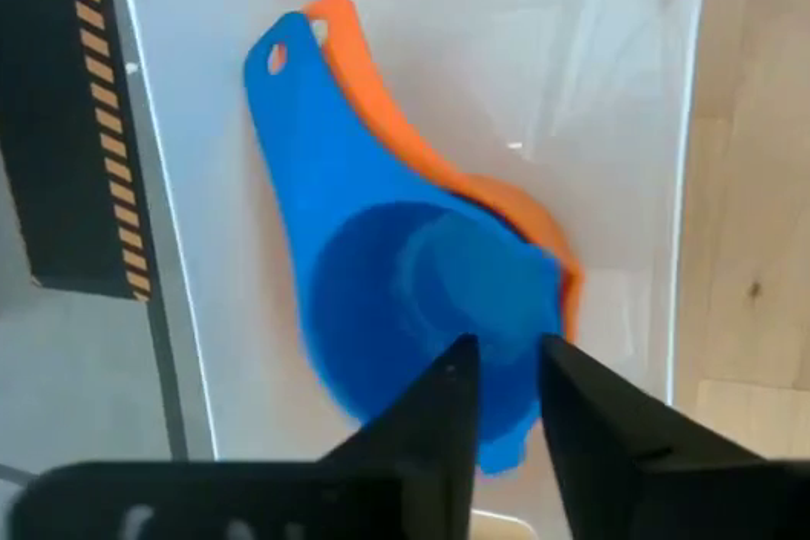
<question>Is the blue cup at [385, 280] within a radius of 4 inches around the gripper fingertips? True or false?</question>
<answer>true</answer>
